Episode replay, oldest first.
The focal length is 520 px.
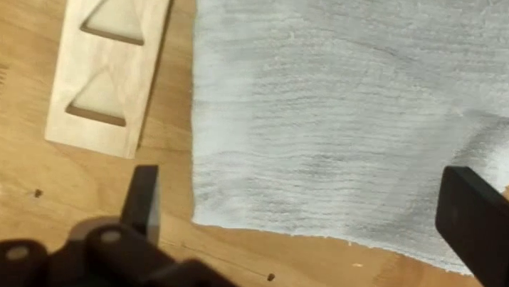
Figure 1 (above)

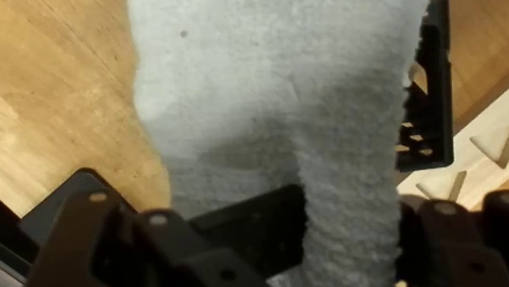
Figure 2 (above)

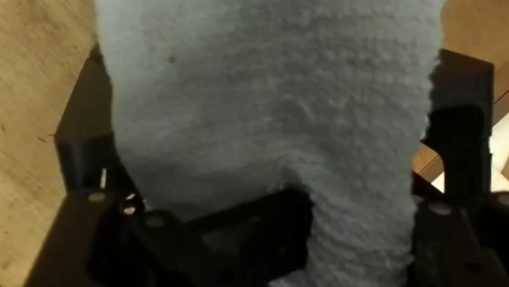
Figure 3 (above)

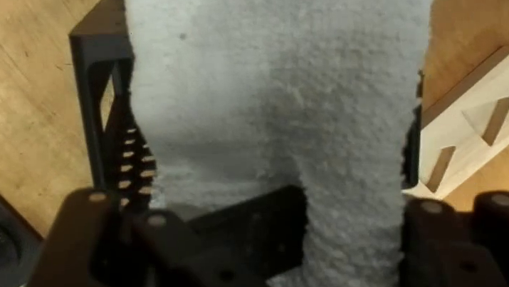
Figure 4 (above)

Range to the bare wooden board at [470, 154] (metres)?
0.370 m.
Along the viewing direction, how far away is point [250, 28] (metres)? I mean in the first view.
It's roughly 0.277 m from the lens.
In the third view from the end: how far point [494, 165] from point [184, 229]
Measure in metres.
~0.330 m
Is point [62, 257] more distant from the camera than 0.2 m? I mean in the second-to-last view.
No
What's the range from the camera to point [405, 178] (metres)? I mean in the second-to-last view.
Estimated at 0.139 m.
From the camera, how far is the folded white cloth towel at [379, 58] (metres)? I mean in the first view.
0.284 m or so.
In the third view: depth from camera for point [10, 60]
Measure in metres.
Approximately 0.254 m.
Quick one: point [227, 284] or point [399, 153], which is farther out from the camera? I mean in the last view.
Point [399, 153] sits farther back.
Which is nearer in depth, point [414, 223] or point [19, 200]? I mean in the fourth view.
Looks like point [414, 223].
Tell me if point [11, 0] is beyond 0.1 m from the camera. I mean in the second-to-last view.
Yes
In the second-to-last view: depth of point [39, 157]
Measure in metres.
That's 0.281 m.
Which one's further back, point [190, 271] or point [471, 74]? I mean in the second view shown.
The more distant is point [471, 74].
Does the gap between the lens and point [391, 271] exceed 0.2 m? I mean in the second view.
No
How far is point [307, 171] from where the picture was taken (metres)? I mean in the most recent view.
Approximately 0.143 m.
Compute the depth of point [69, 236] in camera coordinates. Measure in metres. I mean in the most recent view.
0.110 m, roughly.
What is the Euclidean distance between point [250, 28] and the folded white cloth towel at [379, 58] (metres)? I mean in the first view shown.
It's about 0.070 m.
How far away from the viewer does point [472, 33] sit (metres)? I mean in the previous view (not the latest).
Roughly 0.311 m.
